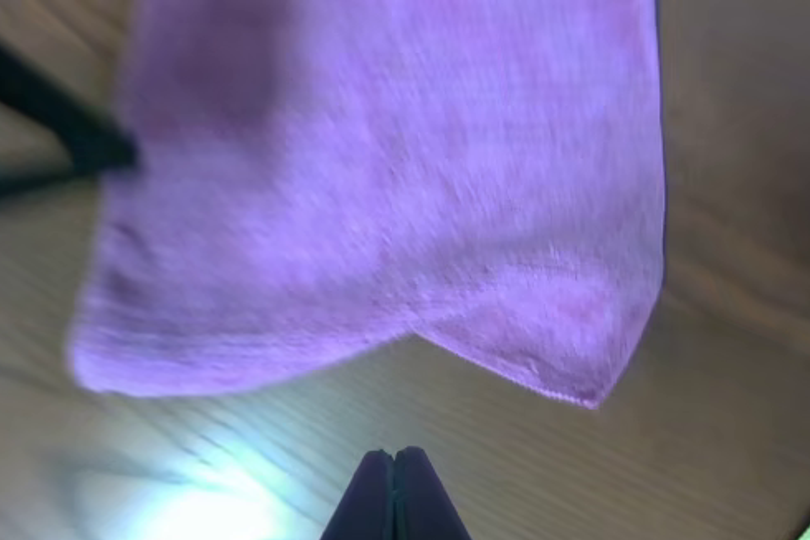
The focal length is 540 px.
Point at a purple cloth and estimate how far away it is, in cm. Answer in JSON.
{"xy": [397, 187], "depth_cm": 28.7}
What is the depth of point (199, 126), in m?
0.30
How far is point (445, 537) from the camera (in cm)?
6.6
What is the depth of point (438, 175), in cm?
28.5
